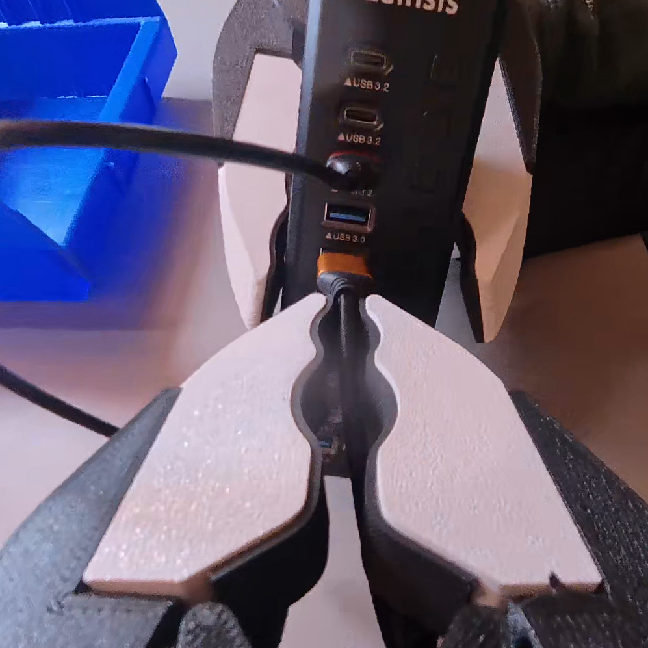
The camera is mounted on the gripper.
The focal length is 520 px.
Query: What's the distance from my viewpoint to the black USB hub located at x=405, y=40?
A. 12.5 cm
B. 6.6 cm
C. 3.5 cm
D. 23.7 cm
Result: A
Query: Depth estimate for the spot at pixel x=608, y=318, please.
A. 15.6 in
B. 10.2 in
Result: B
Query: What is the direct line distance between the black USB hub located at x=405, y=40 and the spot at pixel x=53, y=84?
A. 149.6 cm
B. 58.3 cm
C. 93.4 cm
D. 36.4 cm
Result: D
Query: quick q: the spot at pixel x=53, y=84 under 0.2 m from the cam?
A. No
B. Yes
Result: A
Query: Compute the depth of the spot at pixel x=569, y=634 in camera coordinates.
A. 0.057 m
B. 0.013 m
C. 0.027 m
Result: A
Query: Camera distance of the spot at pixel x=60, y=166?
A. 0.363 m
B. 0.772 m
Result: A
